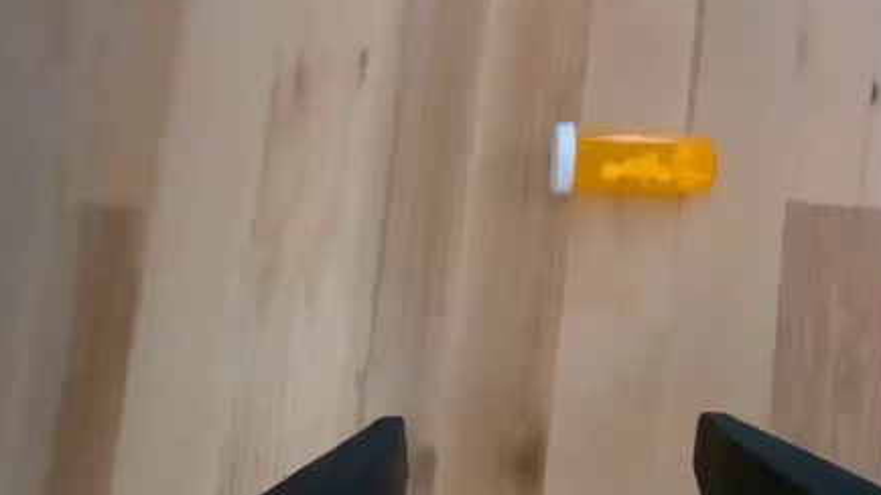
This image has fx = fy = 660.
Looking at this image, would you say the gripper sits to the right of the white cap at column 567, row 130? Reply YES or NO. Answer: NO.
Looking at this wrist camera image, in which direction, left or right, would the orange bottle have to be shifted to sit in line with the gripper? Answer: Left.
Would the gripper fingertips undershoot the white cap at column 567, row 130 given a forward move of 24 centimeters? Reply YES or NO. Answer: NO.
